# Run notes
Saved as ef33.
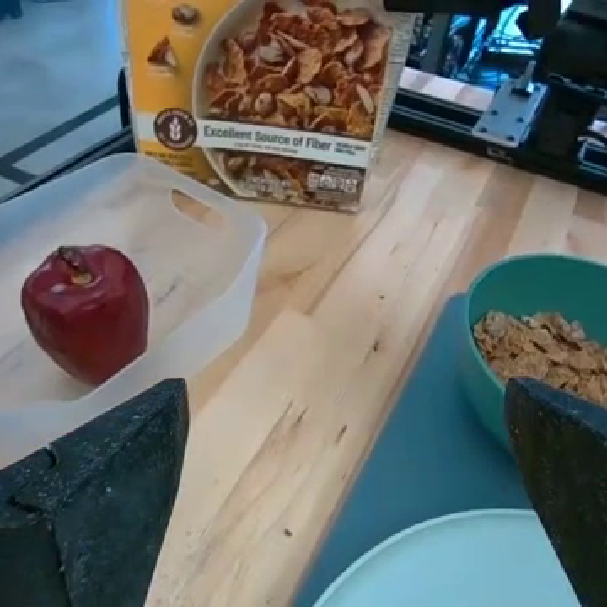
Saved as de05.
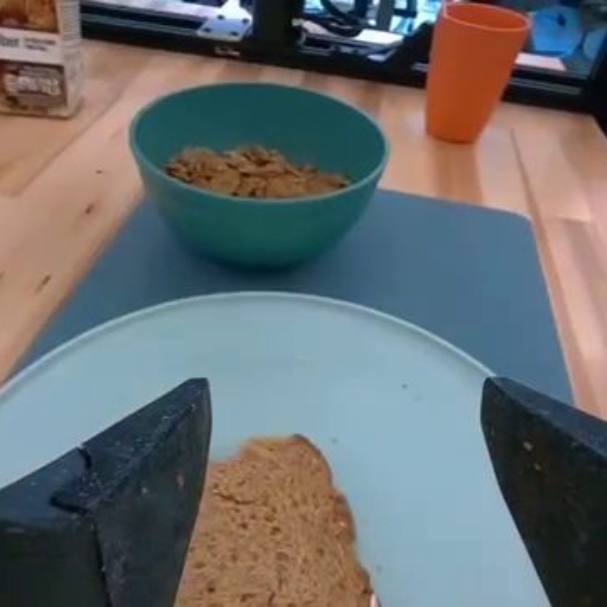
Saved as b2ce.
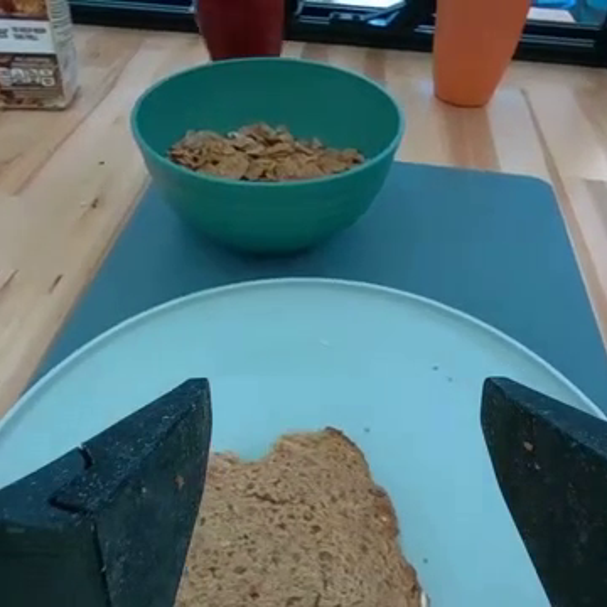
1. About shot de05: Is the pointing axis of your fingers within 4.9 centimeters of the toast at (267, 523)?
No.
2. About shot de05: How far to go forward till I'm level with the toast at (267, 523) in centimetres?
6.5 centimeters.
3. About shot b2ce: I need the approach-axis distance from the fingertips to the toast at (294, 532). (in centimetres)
5.6 centimeters.
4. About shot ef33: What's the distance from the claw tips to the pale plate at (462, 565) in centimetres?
20.0 centimeters.
